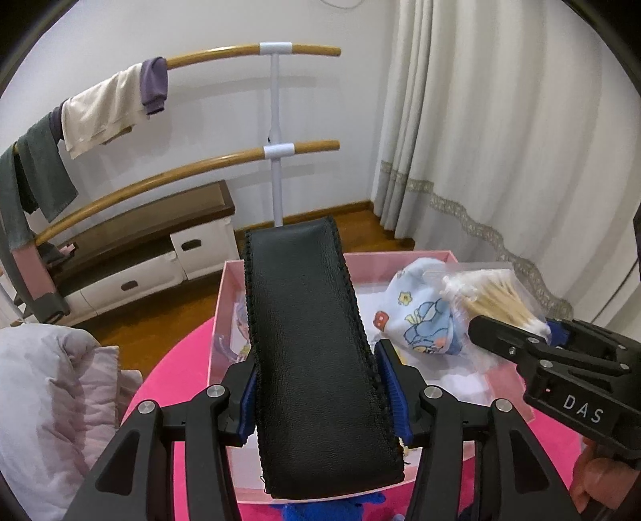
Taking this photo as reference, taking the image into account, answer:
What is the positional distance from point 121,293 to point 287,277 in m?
1.202

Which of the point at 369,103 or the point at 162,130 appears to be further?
the point at 369,103

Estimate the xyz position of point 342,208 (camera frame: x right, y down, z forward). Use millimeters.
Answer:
(181, -419, 1674)

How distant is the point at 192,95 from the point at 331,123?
0.729 m

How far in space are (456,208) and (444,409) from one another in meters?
1.254

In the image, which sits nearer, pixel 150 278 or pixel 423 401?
pixel 423 401

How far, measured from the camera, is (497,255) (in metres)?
0.920

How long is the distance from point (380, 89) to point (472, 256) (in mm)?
1028

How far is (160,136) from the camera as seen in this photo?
844 mm

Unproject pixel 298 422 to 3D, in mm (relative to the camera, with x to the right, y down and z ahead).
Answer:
(-6, 56, 79)

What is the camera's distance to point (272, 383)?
89 mm

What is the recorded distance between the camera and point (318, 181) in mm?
1429

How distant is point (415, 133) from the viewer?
1.125m

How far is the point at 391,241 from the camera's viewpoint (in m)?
1.624

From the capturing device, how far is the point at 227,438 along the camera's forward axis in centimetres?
6.1

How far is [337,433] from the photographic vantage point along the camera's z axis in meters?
0.075

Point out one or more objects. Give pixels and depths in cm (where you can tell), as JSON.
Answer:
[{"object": "pink box", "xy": [401, 259]}, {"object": "low cabinet", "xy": [132, 249], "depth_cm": 93.2}, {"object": "blue cartoon-print cloth", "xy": [425, 317]}]

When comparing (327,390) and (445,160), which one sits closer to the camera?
(327,390)
